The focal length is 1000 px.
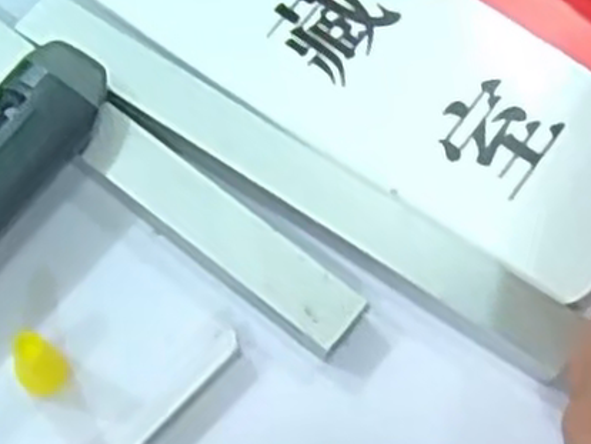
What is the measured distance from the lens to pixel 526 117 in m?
0.416

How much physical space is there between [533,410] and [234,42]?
0.613 ft

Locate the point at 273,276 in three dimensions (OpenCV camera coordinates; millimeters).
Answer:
(-8, 20, 370)

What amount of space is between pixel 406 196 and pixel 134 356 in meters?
0.122

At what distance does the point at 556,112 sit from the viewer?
41.8cm

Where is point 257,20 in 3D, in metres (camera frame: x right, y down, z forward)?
(-0.016, -0.084, 0.422)

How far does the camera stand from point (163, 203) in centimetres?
37.7

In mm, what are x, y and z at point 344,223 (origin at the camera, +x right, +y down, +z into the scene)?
(19, 1, 383)

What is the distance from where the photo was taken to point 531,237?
1.301 ft

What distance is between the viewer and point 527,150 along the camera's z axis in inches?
16.17

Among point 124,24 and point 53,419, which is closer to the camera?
point 53,419

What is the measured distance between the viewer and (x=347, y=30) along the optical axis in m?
0.424

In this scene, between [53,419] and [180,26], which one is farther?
[180,26]

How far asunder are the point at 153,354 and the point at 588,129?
0.197 m

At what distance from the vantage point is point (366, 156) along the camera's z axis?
1.318 feet

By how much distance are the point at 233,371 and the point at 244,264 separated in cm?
4.0

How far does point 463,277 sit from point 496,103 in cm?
8.2

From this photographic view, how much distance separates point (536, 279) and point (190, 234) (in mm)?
133

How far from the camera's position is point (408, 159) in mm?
403

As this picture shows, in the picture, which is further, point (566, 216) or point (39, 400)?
point (566, 216)

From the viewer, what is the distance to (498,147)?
409 mm
